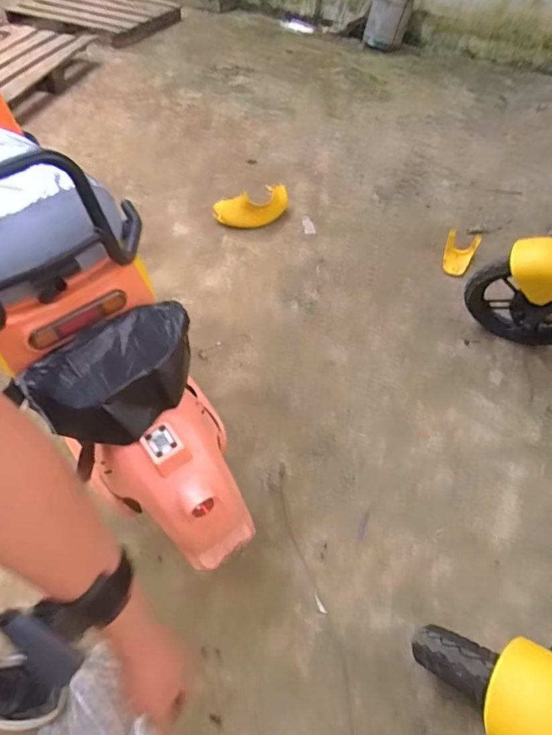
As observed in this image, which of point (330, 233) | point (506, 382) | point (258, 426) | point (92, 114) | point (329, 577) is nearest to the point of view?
point (329, 577)

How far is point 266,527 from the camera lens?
1.078 m

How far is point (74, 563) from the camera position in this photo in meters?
0.347

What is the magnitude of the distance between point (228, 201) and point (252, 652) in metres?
1.470

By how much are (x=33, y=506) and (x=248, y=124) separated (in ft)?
8.329

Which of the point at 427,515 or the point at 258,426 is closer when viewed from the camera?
the point at 427,515

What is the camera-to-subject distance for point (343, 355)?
1458 millimetres

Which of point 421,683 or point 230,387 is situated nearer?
point 421,683

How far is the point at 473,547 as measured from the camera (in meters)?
1.082

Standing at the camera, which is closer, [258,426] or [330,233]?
[258,426]

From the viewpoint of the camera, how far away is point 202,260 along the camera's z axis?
1687 millimetres

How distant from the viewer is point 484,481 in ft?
3.912

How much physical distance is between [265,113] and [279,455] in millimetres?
2075

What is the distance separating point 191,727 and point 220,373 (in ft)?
2.712

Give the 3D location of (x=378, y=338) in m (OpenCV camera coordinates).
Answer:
(0.331, -0.094, 1.500)

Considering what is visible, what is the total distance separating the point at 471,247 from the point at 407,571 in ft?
4.055

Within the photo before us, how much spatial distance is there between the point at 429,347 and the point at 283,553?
80.2 centimetres

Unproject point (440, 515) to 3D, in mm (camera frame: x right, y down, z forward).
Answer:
(400, 361, 1133)

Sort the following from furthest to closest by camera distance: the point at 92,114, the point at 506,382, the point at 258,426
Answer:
the point at 92,114
the point at 506,382
the point at 258,426

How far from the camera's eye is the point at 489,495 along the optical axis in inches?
45.97

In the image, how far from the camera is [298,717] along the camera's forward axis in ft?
2.842

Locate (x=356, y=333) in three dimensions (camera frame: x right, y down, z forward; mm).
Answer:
(259, -112, 1506)

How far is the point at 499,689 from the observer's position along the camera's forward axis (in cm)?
61.1
